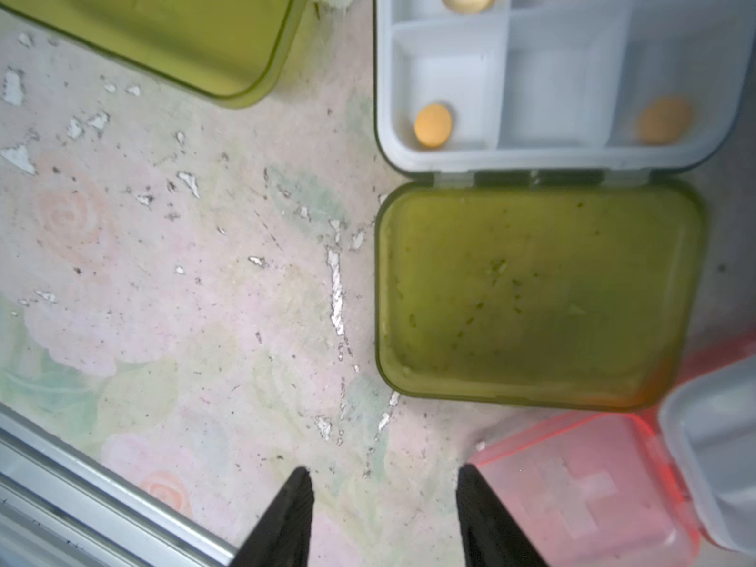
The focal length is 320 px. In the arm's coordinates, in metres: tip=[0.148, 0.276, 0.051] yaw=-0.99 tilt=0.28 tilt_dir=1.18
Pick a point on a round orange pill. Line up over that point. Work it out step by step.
Round orange pill: pixel (434, 117)
Where the gripper would land: (392, 401)
Gap right in the image ≈ 0.012 m
Gap up in the image ≈ 0.099 m
Image right, in the arm's axes = (cos(yaw), sin(yaw)) = (cos(-0.99), sin(-0.99)) = (0.549, -0.836)
Image up, in the arm's axes = (-sin(yaw), cos(yaw)) = (0.836, 0.549)
Move = gap right × image right + gap up × image up = 0.012 × (0.549, -0.836) + 0.099 × (0.836, 0.549) = (0.089, 0.044) m
Goal = tip + move = (0.148, 0.276) + (0.089, 0.044) = (0.237, 0.320) m
Distance to move = √(0.089² + 0.044²) = 0.099 m
Already lined up (within 0.02 m)? 0.099 ≥ 0.02, so no
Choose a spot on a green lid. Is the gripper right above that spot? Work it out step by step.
Green lid: pixel (536, 288)
Where the gripper would land: (392, 401)
Gap right in the image ≈ 0.050 m
Gap up in the image ≈ 0.047 m
Image right, in the arm's axes = (cos(yaw), sin(yaw)) = (cos(-0.99), sin(-0.99)) = (0.549, -0.836)
Image up, in the arm's axes = (-sin(yaw), cos(yaw)) = (0.836, 0.549)
Move = gap right × image right + gap up × image up = 0.050 × (0.549, -0.836) + 0.047 × (0.836, 0.549) = (0.067, -0.016) m
Goal = tip + move = (0.148, 0.276) + (0.067, -0.016) = (0.215, 0.260) m
Distance to move = √(0.067² + (-0.016)²) = 0.069 m
Lined up (within 0.02 m)? 0.069 ≥ 0.02, so no
